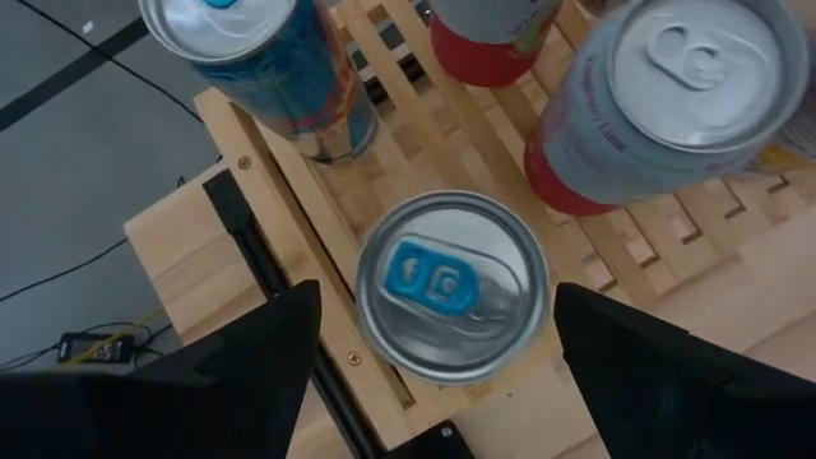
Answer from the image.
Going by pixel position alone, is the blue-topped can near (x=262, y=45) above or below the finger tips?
Above.
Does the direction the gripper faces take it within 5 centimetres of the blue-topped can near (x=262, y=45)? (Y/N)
N.
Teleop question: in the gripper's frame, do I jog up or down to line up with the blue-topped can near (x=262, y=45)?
Up.
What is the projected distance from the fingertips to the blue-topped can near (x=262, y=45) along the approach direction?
39 millimetres.
